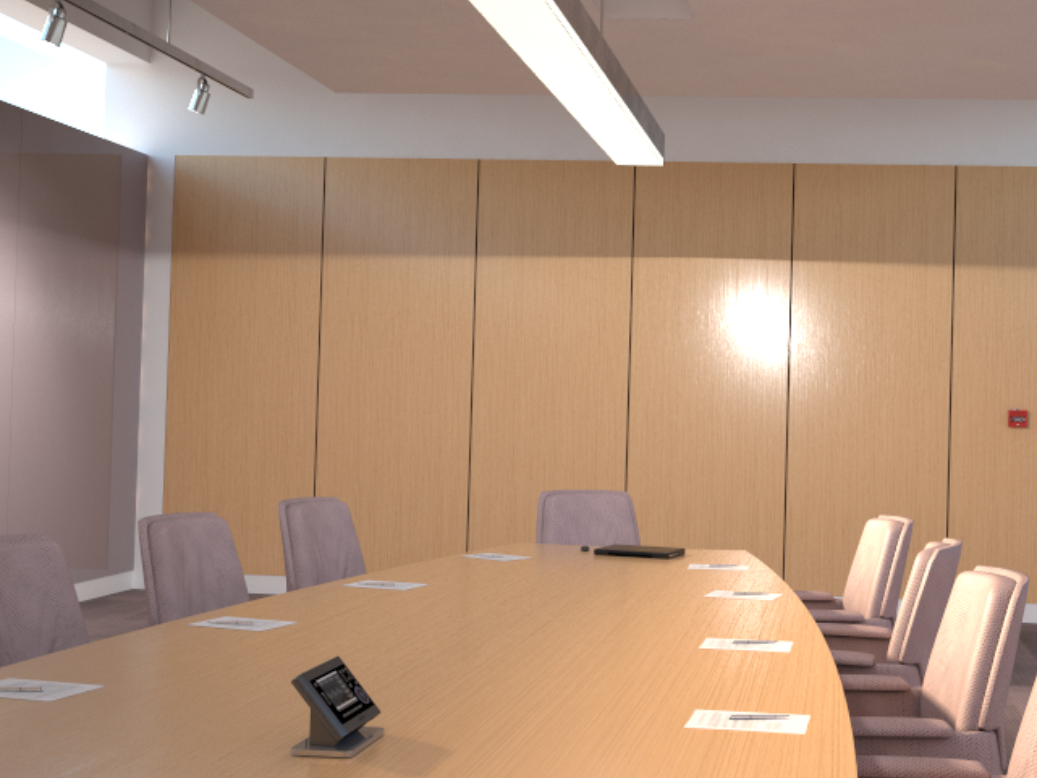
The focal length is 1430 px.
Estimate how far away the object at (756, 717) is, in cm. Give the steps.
Opposite edges: (729, 717), (790, 717)
Real span: about 11.9 cm
Span in pixels = 790 - 729 = 61 px
Depth = focal length * real span / span in pixels = 1430 * 11.9 / 61 = 279.0 cm
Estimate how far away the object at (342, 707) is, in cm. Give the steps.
Opposite edges: (337, 657), (337, 758)
Real span: about 17.8 cm
Span in pixels = 758 - 657 = 101 px
Depth = focal length * real span / span in pixels = 1430 * 17.8 / 101 = 252.0 cm
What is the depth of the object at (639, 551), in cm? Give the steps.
Opposite edges: (593, 549), (685, 553)
Real span: about 38.0 cm
Span in pixels = sqrt((685 - 593)^2 + (553 - 549)^2) = 92 px
Depth = focal length * real span / span in pixels = 1430 * 38.0 / 92 = 590.7 cm
